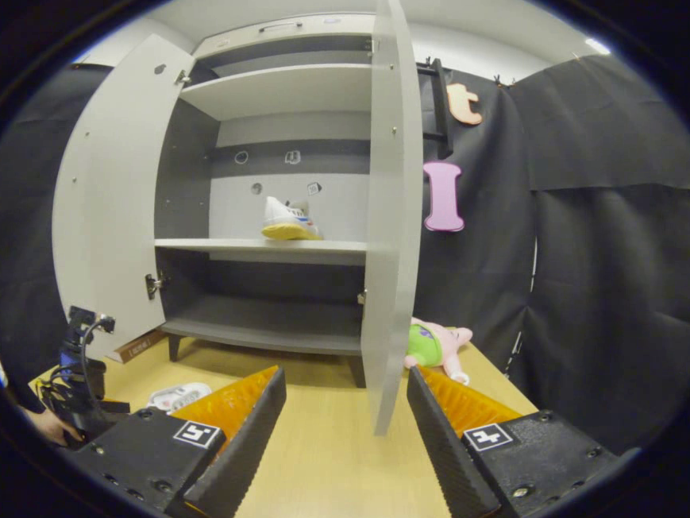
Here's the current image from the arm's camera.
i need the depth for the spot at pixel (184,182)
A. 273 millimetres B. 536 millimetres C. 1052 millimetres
B. 536 millimetres
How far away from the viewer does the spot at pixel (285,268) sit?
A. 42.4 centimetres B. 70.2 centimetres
B. 70.2 centimetres
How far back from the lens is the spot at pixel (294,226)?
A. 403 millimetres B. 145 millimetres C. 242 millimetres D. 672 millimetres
A. 403 millimetres
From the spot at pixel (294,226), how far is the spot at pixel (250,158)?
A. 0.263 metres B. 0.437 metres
B. 0.437 metres
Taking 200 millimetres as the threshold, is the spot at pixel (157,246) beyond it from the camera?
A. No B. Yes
B. Yes
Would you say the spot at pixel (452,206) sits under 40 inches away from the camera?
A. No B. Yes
B. Yes
